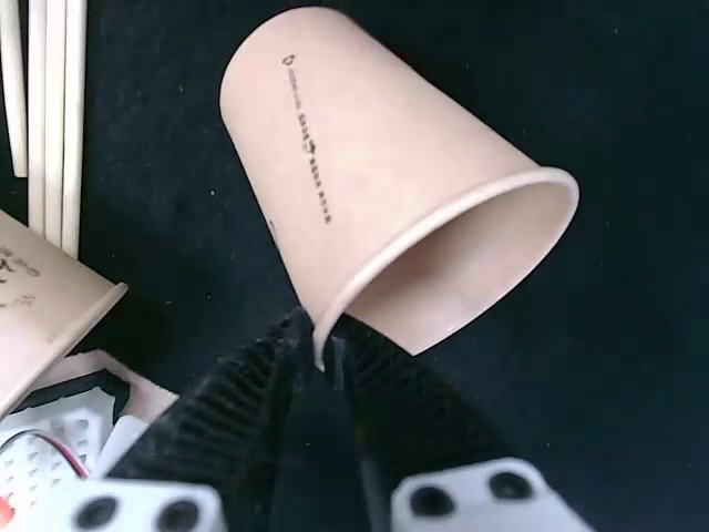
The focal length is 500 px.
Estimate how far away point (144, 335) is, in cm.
21.3
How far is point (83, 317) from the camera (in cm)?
15.9
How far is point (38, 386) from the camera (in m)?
0.216
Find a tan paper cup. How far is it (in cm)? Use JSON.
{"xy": [466, 200], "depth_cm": 10.3}
